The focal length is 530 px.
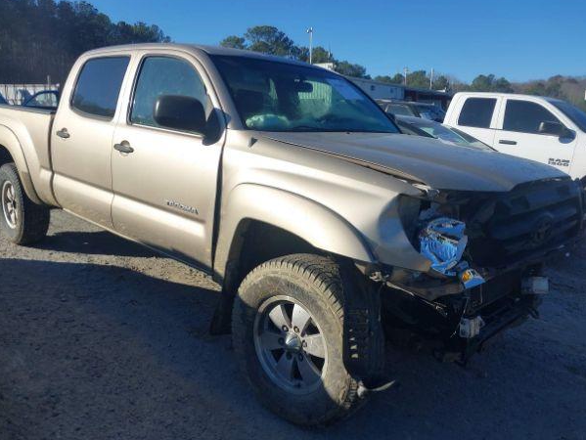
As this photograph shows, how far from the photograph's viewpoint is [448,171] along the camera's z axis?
9.07 feet

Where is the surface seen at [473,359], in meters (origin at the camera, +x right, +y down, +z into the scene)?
(1.26, 0.97, 3.71)

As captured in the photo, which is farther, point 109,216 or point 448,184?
point 109,216

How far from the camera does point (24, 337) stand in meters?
3.65

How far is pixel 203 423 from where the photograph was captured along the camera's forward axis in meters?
2.85

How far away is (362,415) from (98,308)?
7.49 feet

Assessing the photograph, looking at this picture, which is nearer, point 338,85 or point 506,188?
point 506,188

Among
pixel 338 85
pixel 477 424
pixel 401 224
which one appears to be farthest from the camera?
pixel 338 85

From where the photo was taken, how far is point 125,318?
4.05 metres

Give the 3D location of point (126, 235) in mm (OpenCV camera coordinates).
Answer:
(-1291, 118, 4149)

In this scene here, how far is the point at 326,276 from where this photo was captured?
102 inches

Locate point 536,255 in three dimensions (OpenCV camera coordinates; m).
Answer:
(1.34, 0.20, 2.94)

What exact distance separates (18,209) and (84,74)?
1653 millimetres

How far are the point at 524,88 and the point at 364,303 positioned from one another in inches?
1422

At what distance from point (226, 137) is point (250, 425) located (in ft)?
5.43

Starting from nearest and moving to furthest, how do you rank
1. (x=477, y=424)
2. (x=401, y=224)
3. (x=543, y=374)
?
(x=401, y=224) < (x=477, y=424) < (x=543, y=374)

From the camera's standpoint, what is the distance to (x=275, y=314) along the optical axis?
9.55 ft

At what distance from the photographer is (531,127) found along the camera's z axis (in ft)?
27.9

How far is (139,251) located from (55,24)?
158ft

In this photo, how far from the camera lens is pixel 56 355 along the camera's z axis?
344cm

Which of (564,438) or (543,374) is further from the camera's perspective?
(543,374)

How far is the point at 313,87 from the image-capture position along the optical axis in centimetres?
411

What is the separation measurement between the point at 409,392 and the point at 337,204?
1426 mm
